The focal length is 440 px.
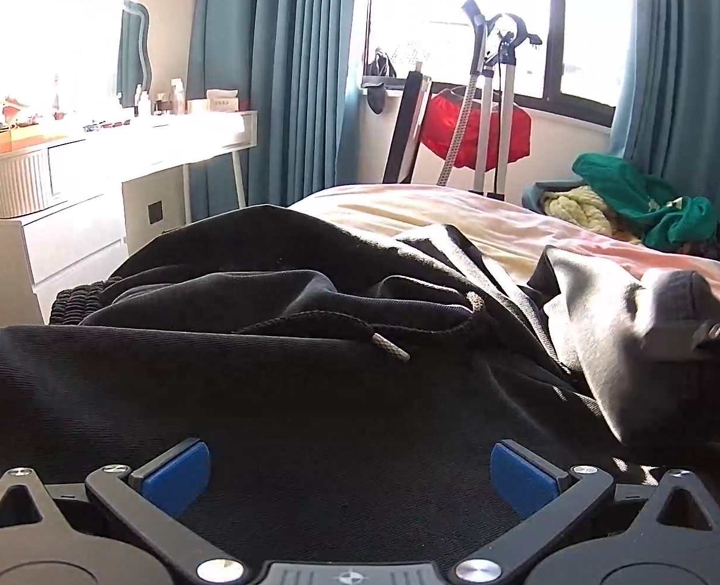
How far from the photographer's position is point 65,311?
0.318 meters

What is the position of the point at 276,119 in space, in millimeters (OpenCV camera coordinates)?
(-358, -765, 1814)

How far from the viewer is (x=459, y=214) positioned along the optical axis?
62.8 cm

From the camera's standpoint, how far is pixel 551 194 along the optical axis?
1.481 meters

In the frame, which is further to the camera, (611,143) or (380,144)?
(380,144)

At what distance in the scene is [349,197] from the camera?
0.668 meters

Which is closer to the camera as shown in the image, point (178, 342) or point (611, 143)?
point (178, 342)

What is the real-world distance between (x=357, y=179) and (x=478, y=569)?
76.01 inches

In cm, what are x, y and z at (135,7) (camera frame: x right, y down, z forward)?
(-85.2, -113.7, 128.8)

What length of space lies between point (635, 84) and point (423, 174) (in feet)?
3.167

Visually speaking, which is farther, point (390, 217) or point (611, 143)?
point (611, 143)

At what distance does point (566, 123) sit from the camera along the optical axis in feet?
5.329

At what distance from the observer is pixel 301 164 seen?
1.857 meters

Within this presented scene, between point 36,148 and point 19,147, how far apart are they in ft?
0.184

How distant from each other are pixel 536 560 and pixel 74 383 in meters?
0.181

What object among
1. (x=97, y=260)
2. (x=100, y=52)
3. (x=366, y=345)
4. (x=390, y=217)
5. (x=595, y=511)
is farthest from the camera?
(x=100, y=52)

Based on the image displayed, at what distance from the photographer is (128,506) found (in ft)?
0.236

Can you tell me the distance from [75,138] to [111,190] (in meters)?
0.197

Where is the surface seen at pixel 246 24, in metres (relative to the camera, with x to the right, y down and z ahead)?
(-0.500, -1.228, 1.688)

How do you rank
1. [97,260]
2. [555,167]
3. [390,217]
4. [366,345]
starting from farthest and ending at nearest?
[555,167] → [97,260] → [390,217] → [366,345]

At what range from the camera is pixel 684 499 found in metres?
0.070

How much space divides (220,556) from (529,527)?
5.5 cm

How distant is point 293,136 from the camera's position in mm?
1826
